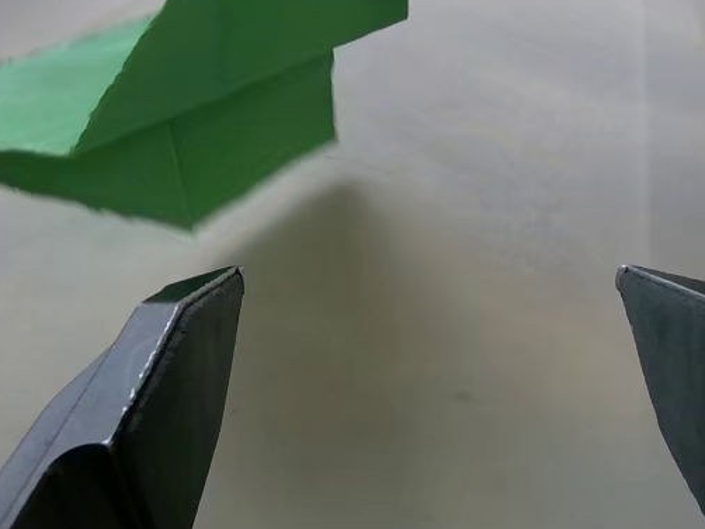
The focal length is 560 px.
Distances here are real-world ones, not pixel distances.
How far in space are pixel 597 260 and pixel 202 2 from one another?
0.562ft

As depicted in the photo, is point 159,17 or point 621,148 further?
point 621,148

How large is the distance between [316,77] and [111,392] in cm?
14.7

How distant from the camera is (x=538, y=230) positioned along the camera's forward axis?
0.224 metres

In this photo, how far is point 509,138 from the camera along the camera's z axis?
26.0 centimetres

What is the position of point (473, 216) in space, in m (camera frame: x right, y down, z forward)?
(0.050, -0.020, 0.224)

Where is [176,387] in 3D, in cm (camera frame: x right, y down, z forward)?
(-2.2, 1.5, 7.1)

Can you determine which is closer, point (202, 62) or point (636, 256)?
point (202, 62)

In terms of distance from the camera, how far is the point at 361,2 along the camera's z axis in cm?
16.8

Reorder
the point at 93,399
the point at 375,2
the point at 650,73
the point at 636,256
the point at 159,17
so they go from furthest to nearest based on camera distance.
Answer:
the point at 650,73 > the point at 636,256 > the point at 375,2 > the point at 159,17 > the point at 93,399

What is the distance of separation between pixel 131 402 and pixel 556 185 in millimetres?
221

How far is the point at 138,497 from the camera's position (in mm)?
63

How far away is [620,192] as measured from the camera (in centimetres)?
24.5

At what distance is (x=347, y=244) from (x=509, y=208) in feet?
0.239

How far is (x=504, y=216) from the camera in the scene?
226 mm

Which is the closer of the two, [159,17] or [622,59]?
[159,17]

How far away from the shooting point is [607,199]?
0.793 ft

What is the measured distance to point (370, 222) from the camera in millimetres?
218

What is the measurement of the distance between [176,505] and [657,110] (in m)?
0.317

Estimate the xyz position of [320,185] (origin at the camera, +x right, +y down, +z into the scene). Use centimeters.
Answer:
(-1.3, -3.2, 22.7)

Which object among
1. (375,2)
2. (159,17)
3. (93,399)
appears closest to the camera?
(93,399)

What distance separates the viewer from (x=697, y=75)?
0.322m

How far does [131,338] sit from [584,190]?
222mm
